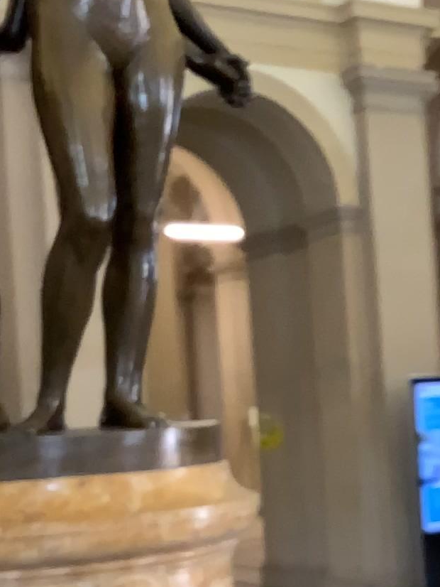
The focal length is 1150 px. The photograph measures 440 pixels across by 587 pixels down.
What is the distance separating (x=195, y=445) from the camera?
1.52m

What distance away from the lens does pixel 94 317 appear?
1556 mm

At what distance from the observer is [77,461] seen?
1.46 meters

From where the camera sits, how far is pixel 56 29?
1.53 meters

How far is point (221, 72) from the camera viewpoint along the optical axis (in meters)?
1.77

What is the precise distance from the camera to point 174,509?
1.45 meters

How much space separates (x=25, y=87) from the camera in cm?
154

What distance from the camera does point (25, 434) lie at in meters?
1.50
